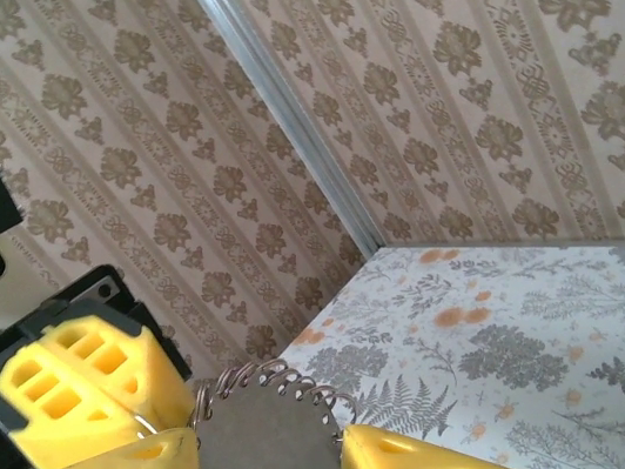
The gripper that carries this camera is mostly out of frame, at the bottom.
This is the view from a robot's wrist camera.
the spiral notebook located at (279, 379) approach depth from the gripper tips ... 0.052 m.
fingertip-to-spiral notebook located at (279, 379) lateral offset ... Right: 0.004 m.
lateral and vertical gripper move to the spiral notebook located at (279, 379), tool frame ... Right: 0.004 m; down: 0.023 m.
